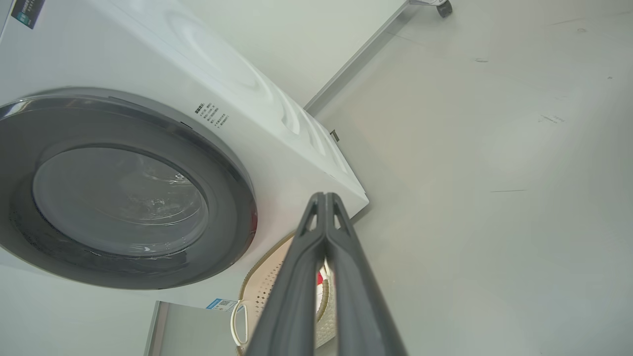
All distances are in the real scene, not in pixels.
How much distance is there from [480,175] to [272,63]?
726mm

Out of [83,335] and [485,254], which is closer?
[485,254]

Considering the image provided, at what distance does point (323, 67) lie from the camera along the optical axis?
90.2 cm

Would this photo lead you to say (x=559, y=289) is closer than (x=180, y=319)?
Yes

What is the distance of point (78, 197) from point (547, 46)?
0.917 meters

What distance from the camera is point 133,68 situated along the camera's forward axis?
30.3 centimetres

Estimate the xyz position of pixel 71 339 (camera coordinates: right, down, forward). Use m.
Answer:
(-0.847, 0.568, 0.811)

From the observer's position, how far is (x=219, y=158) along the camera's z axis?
1.197 ft

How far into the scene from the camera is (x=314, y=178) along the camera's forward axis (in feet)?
1.577

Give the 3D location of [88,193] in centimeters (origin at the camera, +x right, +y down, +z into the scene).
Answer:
(-37.1, 2.5, 39.6)

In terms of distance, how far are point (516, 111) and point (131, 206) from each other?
73.8cm

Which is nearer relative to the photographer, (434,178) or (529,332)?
(529,332)

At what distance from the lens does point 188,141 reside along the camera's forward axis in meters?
0.339

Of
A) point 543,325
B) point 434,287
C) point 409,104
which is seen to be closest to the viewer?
point 543,325

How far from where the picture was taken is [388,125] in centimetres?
68.7

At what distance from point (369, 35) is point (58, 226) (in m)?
0.996

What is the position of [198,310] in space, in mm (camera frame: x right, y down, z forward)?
(-430, 500, 914)

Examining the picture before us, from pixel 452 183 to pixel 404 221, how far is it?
120 millimetres

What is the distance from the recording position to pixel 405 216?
51.3cm

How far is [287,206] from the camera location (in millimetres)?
506

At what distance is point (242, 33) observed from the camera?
775mm

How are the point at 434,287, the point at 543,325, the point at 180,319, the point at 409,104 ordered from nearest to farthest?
the point at 543,325
the point at 434,287
the point at 409,104
the point at 180,319

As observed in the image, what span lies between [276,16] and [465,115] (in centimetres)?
63.6
